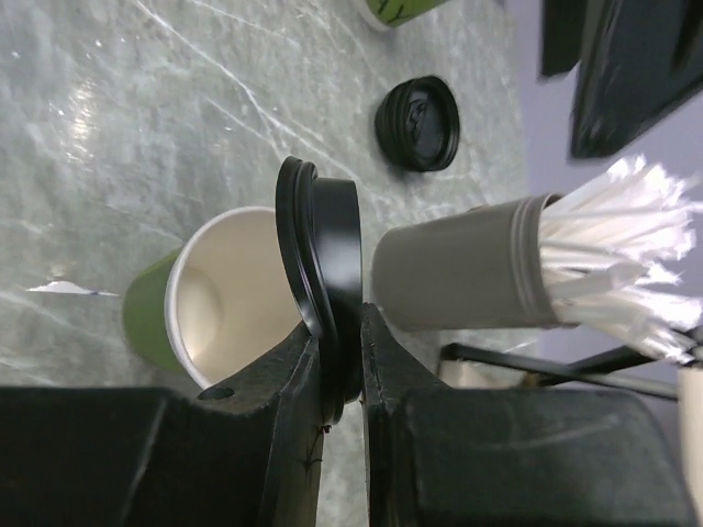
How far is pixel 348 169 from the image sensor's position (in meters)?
0.399

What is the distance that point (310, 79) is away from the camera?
0.378 m

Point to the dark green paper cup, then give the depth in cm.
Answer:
(154, 314), 20.0 cm

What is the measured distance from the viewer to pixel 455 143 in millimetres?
459

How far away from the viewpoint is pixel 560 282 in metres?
0.290

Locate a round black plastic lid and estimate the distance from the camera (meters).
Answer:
(327, 276), 0.120 meters

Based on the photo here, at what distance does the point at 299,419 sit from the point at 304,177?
0.071 m

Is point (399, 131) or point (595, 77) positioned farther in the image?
point (399, 131)

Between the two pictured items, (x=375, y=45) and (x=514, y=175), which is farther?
(x=514, y=175)

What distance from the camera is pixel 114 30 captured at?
0.266 m

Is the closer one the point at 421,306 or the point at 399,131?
the point at 421,306

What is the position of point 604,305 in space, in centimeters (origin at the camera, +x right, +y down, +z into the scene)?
(15.9, 2.9, 27.8)

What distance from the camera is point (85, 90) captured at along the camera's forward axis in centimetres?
25.0

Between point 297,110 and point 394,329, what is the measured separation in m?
0.218

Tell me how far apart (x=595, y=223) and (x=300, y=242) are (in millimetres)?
273

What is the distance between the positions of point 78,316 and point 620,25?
268mm

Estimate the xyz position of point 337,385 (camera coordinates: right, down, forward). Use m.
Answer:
(-0.006, 0.035, 0.121)

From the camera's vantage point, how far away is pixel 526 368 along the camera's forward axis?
45.2 cm

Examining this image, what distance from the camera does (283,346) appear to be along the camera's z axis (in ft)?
0.344
